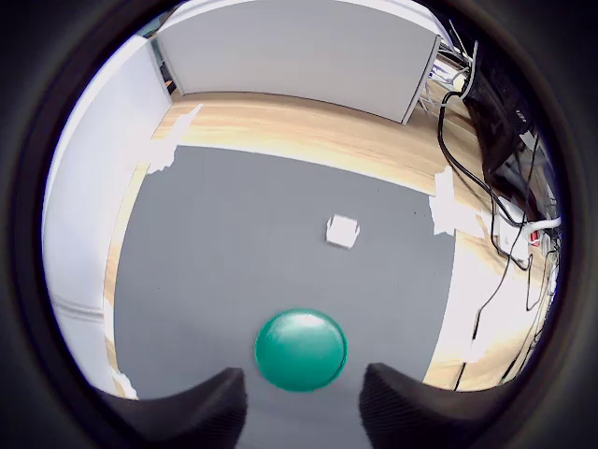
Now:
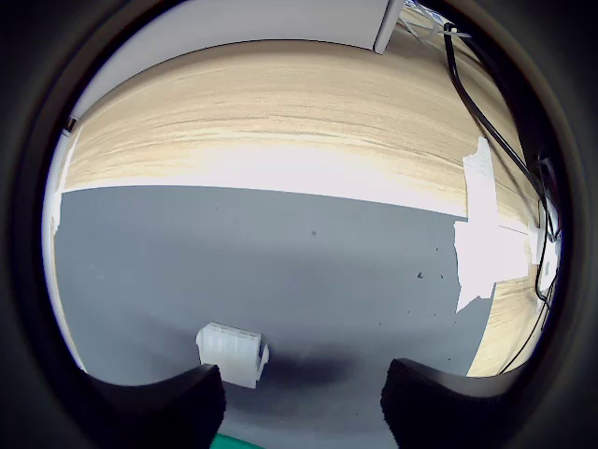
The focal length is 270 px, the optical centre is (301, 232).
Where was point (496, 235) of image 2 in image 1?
[453, 207]
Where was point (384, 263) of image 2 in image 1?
[400, 205]
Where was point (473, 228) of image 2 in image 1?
[439, 201]
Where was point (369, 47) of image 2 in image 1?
[399, 121]
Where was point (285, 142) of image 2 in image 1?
[366, 159]
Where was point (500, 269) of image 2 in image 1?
[457, 224]
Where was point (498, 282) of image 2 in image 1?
[457, 229]
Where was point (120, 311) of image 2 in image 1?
[265, 217]
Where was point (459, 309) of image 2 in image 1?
[435, 234]
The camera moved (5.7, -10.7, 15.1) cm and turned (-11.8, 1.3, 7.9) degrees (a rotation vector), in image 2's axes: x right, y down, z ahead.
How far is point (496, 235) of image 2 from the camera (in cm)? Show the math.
Same point in image 1: (453, 207)
Lens distortion: too large to triangulate
Depth ≈ 10.1 cm
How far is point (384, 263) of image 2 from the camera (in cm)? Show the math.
Same point in image 1: (400, 205)
Lens distortion: too large to triangulate
Depth ≈ 10.1 cm
